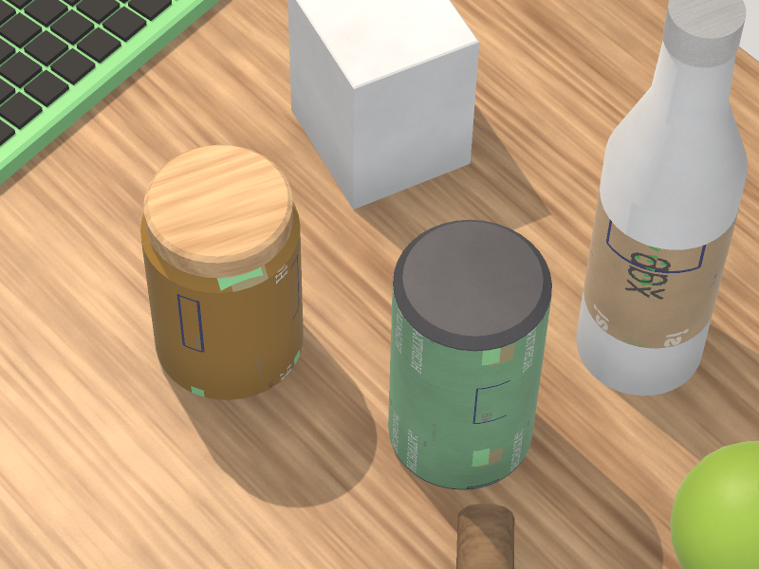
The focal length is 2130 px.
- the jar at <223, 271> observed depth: 35.4 inches
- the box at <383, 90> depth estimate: 38.8 inches
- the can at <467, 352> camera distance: 34.0 inches
